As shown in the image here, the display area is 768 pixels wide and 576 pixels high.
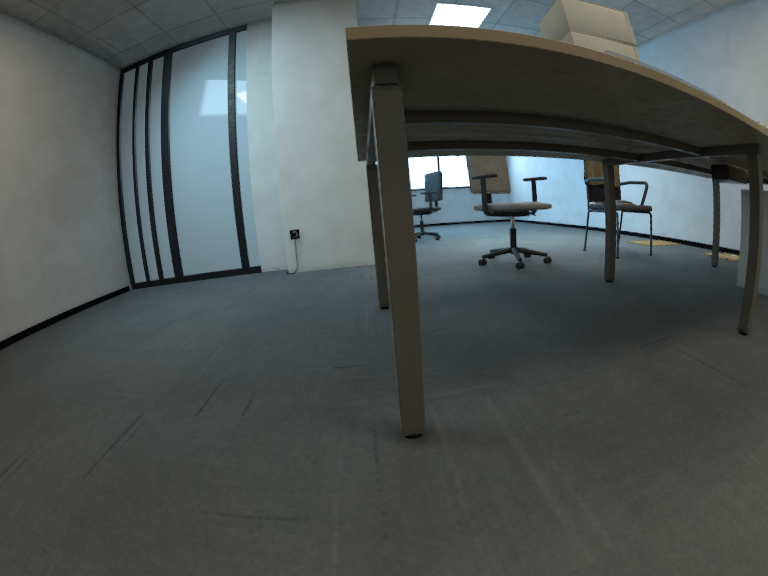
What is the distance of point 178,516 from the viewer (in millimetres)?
405

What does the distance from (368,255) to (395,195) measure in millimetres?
2336

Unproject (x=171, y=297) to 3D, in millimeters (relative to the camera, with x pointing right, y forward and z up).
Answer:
(-1754, 2322, -78)

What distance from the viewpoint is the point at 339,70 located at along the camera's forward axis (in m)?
2.450

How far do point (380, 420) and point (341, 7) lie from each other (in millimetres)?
3361

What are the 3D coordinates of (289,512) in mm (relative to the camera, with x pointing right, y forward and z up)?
(-159, 449, -379)

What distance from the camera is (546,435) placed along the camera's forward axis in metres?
0.574

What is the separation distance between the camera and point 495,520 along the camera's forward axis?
40.0 cm

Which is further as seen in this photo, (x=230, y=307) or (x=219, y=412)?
(x=230, y=307)

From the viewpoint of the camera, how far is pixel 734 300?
100.8 cm

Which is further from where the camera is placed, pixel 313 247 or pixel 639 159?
pixel 313 247

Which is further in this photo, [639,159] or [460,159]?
[460,159]

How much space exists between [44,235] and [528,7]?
16.988ft

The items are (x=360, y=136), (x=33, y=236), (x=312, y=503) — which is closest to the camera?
(x=312, y=503)

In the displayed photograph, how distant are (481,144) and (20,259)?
3256 mm

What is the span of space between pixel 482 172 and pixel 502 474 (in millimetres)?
2355

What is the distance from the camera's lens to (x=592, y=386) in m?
0.705

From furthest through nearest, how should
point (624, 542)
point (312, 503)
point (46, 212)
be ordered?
point (46, 212) > point (312, 503) > point (624, 542)

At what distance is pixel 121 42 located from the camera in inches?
75.11

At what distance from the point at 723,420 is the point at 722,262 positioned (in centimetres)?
266.0

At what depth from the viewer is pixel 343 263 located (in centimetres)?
284.9

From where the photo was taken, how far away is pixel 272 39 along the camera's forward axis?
231.9cm

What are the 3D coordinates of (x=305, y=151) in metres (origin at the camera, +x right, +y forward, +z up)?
(-0.675, 2.606, 1.174)
